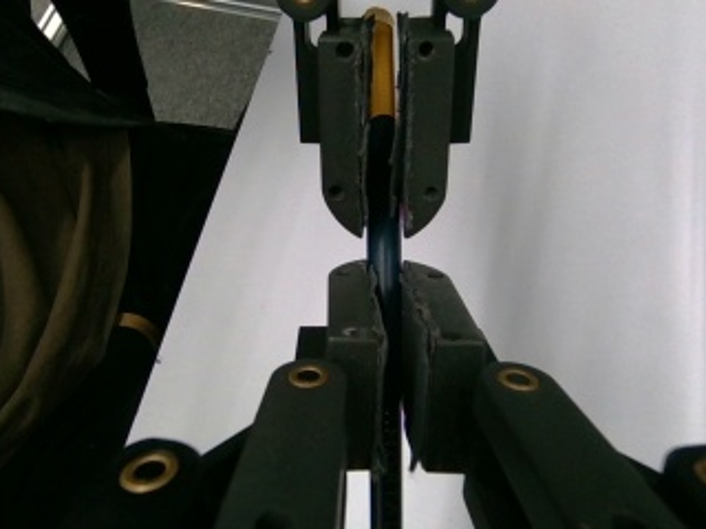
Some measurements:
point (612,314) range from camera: 24.1 centimetres.
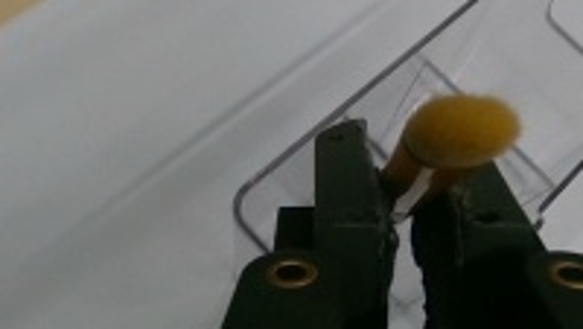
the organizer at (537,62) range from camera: 21.9 centimetres.
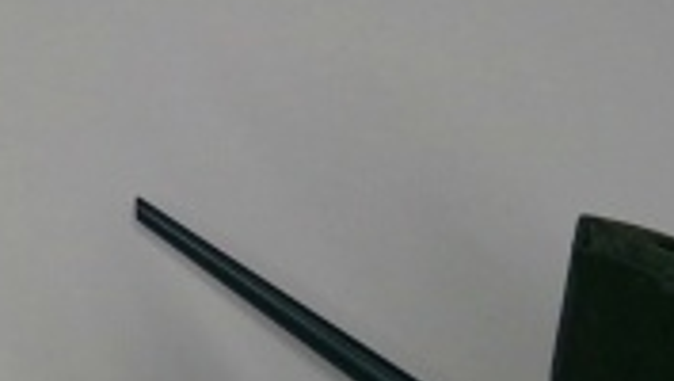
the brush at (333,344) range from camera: 18.2 centimetres.
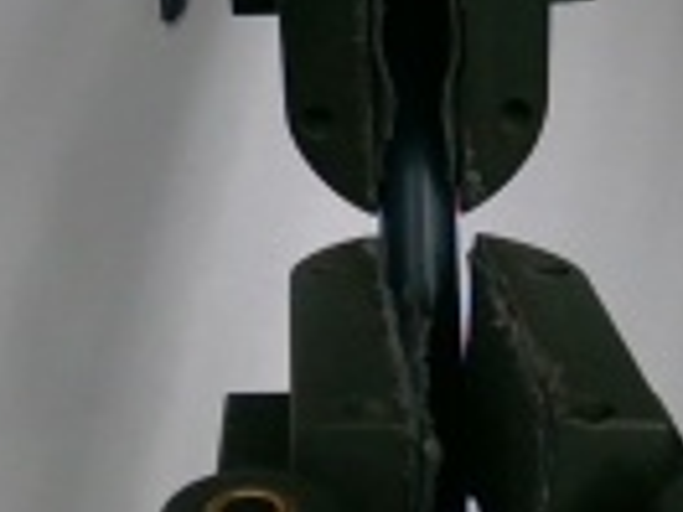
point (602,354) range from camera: 8.5 centimetres.
